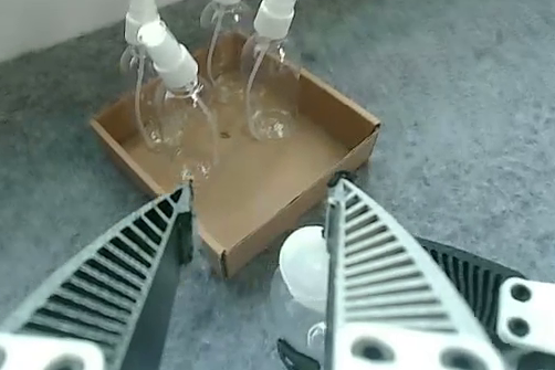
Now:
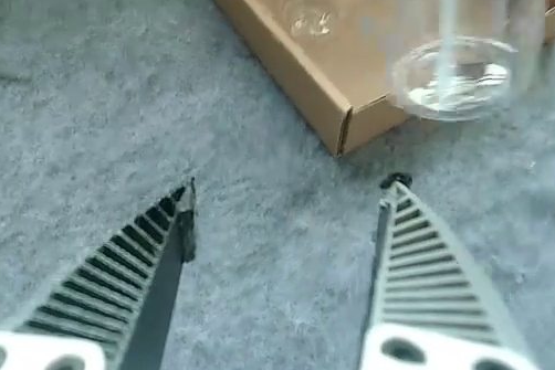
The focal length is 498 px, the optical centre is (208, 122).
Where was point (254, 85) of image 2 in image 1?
hidden
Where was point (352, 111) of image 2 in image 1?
[225, 252]
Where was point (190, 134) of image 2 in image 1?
hidden
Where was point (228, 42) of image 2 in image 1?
[132, 198]
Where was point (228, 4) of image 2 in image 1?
[128, 171]
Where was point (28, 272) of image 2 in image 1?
out of view
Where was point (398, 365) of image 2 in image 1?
on the gripper
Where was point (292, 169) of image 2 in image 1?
[193, 297]
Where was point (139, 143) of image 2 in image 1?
hidden
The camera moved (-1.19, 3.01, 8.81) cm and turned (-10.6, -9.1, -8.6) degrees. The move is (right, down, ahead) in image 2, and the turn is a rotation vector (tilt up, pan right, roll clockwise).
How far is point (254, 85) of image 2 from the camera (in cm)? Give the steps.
Match in image 1: hidden, so can't triangulate
Depth ≈ 28.3 cm
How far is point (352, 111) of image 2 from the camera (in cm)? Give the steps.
Match in image 1: (225, 252)
Lens distortion: small
Without the rotation = (225, 252) rotated by (10.6, 9.1, 8.6) degrees = (291, 165)
Parallax in x = 291 − 352 = -61 px
Pixels from centre = 291 − 208 = 83 px
Depth = (focal length × move right − pixels from centre × move ahead) / parallax = (498 × (-1.19) − 83 × 8.81) / (-61) = (-592.62 − 731.23) / (-61) = -1323.85 / (-61) = 21.7 cm
